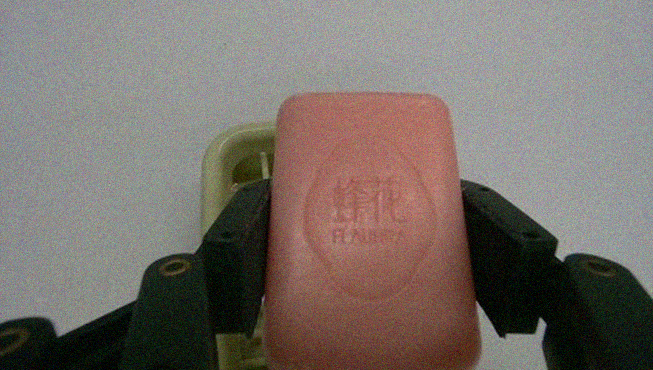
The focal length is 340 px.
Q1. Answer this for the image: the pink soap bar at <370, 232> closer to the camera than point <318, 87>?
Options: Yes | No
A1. Yes

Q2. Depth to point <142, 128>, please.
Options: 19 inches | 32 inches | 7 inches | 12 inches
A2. 7 inches

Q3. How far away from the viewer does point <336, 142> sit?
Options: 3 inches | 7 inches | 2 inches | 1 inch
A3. 3 inches

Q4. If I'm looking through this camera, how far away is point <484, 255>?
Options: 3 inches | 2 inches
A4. 3 inches

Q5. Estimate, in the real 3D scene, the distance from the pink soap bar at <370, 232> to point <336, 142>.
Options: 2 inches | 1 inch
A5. 1 inch

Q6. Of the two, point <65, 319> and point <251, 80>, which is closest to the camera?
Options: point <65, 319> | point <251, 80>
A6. point <65, 319>

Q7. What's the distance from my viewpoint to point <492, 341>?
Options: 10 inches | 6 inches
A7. 6 inches

